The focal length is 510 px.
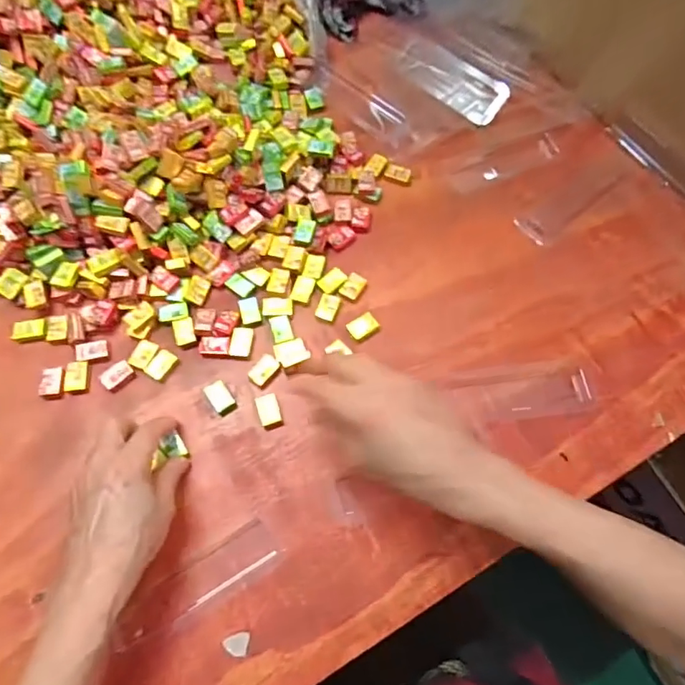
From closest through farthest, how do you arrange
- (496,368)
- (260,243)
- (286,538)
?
(286,538)
(496,368)
(260,243)

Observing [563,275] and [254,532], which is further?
[563,275]

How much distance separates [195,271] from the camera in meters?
0.48

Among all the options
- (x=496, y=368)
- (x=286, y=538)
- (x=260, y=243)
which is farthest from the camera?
(x=260, y=243)

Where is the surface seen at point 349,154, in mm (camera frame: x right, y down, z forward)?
(7, -195, 523)

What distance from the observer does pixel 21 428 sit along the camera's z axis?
423 millimetres

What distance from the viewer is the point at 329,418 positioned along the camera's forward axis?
0.31 m

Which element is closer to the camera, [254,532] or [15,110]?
[254,532]

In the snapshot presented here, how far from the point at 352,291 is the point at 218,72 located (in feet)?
1.08

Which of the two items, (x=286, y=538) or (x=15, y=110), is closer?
(x=286, y=538)

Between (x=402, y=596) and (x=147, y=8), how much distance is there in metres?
0.66

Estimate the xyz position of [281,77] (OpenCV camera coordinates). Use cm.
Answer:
(-6.8, -29.4, 56.0)

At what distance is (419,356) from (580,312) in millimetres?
160

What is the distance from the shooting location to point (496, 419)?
422mm

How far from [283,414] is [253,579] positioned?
0.13 meters

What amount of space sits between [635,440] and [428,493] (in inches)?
8.81

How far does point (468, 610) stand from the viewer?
58.5 cm

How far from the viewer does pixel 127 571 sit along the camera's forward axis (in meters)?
0.32

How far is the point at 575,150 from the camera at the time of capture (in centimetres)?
53.8

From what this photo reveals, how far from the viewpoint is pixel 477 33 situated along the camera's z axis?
57.5cm

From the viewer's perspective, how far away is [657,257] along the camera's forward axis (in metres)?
0.49

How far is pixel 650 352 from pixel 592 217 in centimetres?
14.8

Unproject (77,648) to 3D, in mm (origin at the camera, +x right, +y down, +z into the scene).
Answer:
(-153, 177, 291)
